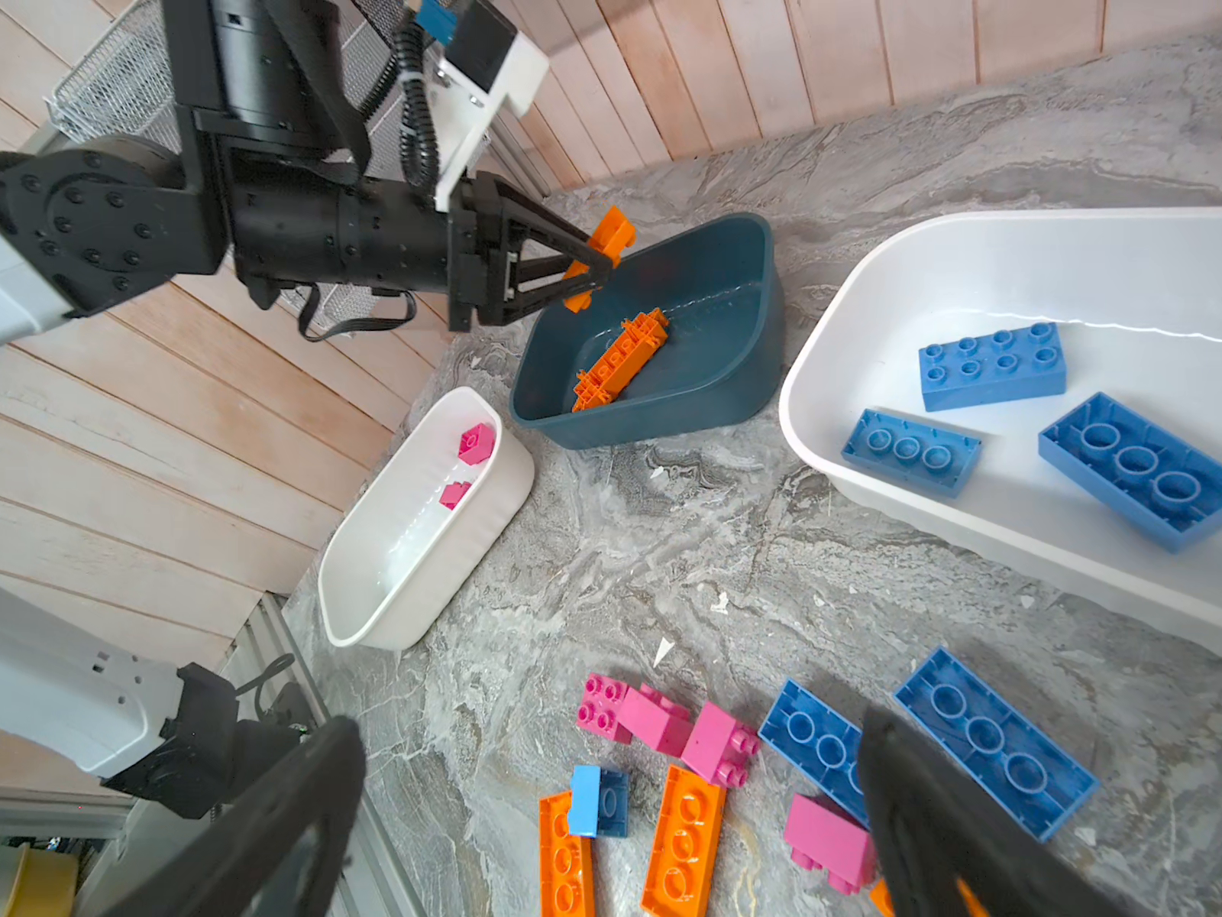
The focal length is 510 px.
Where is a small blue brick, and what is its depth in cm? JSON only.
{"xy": [1010, 364], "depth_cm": 27.5}
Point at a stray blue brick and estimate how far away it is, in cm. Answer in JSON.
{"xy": [1178, 494], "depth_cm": 21.9}
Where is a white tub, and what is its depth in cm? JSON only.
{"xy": [1213, 310], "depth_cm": 23.8}
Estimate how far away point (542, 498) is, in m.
0.483
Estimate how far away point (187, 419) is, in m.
0.651
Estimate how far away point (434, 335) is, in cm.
83.6
